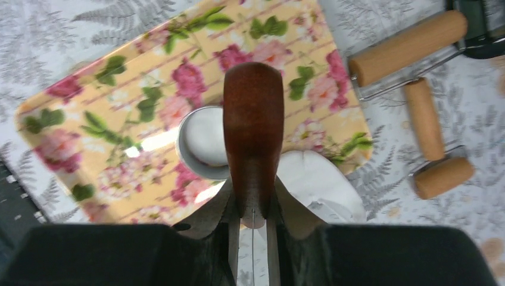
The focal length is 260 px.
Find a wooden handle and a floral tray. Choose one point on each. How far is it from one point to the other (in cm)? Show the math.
Wooden handle: at (439, 32), depth ≈ 23.7 cm
Floral tray: at (99, 123), depth ≈ 25.0 cm
Difference in the image plane ≈ 33.5 cm
Depth difference = 25.0 − 23.7 = 1.3 cm
Straight-line distance = √(difference in the image plane² + depth difference²) = √(33.5² + 1.3²) = 33.5 cm
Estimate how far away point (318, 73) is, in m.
0.256
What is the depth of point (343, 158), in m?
0.283
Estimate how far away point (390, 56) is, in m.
0.237
